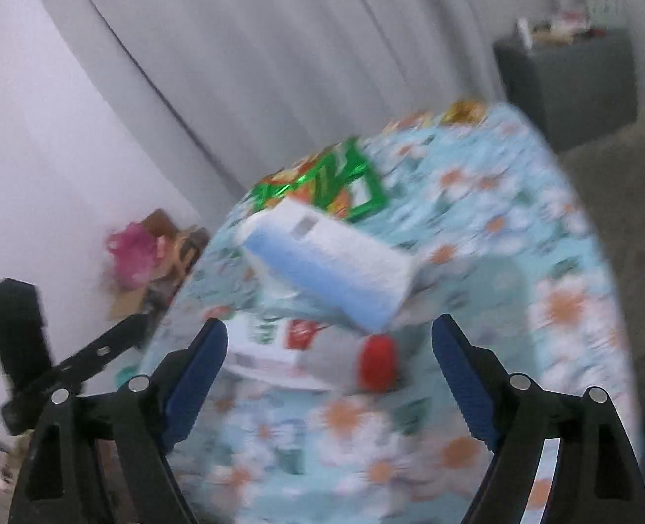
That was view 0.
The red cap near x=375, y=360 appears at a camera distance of 20cm.
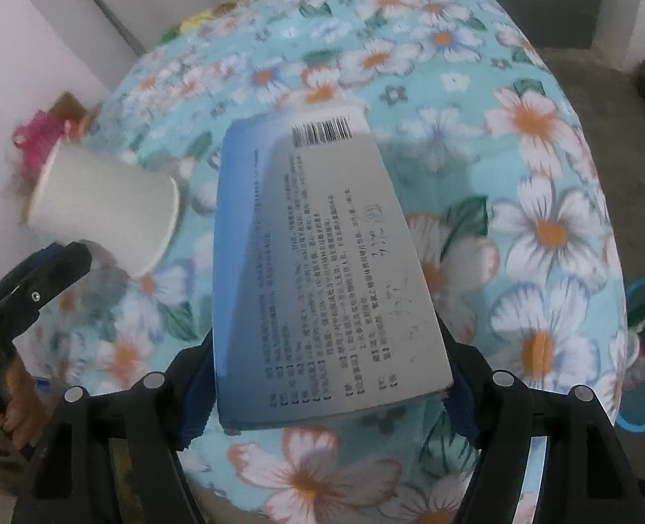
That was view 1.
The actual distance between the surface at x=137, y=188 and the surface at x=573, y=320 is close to 24cm.
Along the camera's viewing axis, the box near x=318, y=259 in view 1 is 10cm out.
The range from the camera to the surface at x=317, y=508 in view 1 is 11cm.
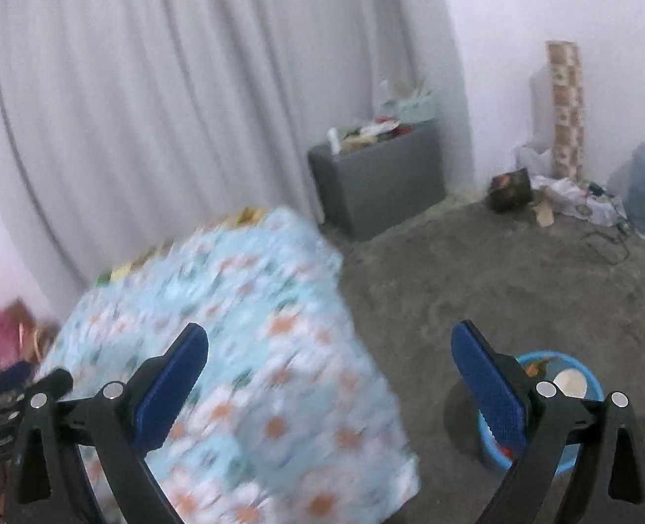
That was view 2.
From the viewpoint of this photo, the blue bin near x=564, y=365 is 47cm away.
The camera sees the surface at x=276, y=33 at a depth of 105cm.
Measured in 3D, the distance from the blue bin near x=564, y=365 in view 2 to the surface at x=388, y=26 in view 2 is 168cm.
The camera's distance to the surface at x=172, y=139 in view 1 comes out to 22cm.
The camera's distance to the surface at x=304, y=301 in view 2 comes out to 40cm.
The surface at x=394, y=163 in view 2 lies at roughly 129cm from the camera.
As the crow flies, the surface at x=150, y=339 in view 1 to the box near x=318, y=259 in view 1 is 13cm.
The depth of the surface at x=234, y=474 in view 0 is 22cm.
